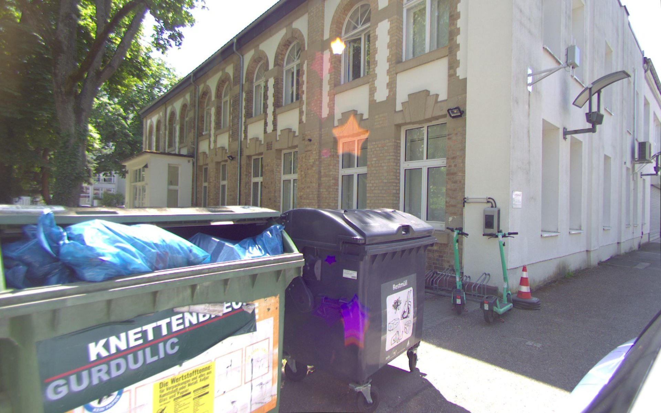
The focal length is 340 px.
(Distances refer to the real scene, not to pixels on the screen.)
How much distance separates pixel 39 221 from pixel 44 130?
553 inches

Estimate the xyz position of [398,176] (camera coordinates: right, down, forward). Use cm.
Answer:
(166, -58, 788)

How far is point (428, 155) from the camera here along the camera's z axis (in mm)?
7939

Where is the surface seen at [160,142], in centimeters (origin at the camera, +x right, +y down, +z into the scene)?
(-1030, -359, 2133)

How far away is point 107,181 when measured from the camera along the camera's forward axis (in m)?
62.7

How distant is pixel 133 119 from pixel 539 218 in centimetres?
3698

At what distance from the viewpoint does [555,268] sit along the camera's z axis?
24.1 feet

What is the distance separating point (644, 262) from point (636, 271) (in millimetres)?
2595

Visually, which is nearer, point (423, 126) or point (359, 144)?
point (423, 126)

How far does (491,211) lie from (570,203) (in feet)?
16.0

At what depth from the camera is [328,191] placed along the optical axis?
31.0 feet

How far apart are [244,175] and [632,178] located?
15693 millimetres

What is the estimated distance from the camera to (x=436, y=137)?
780 cm

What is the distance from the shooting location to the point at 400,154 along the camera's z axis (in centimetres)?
789

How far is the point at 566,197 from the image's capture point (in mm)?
7850

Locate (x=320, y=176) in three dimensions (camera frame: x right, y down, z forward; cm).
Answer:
(-16, -71, 969)

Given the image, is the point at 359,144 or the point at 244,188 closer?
the point at 359,144

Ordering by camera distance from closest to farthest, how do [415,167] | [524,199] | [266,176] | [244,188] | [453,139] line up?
1. [524,199]
2. [453,139]
3. [415,167]
4. [266,176]
5. [244,188]

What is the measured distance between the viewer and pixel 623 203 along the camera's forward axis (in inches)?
480

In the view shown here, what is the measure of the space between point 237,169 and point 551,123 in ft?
33.9

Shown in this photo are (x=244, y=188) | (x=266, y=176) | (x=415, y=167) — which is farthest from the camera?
(x=244, y=188)

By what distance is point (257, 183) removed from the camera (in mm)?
13441

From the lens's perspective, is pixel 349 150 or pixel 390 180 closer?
pixel 390 180
